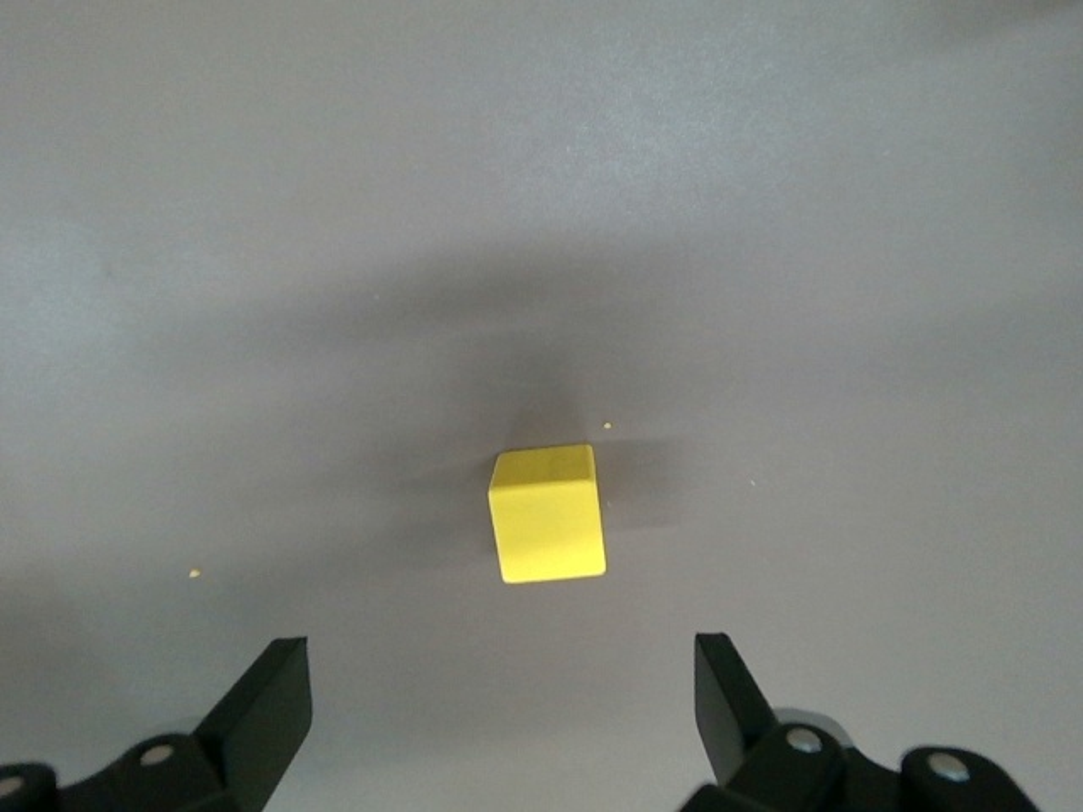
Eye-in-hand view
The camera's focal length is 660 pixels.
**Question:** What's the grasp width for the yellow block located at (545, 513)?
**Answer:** Approx. 5 centimeters

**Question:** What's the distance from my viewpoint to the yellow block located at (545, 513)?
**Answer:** Approx. 30 centimeters

